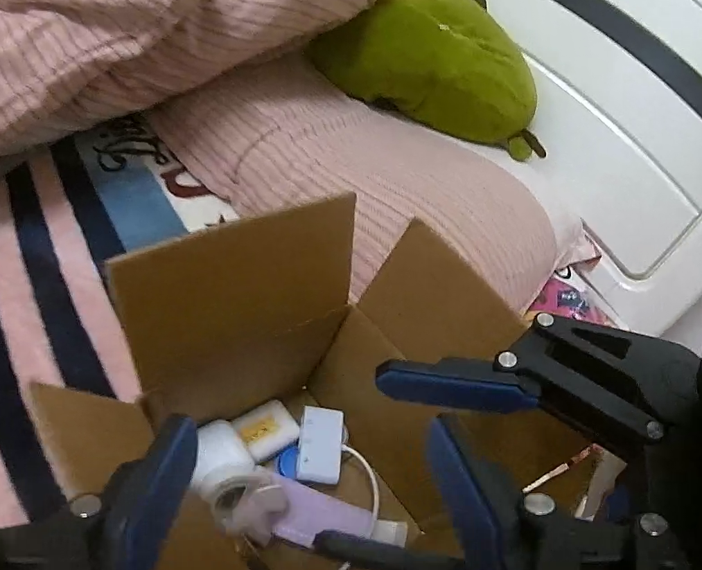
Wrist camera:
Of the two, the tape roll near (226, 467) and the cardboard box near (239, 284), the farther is the tape roll.
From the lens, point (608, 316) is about 55.5 cm away.
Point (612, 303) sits 56.4 cm from the camera.
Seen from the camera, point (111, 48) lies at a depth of 28.5 cm.
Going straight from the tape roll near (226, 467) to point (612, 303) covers 59.1 cm.
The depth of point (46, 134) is 33.3 cm.
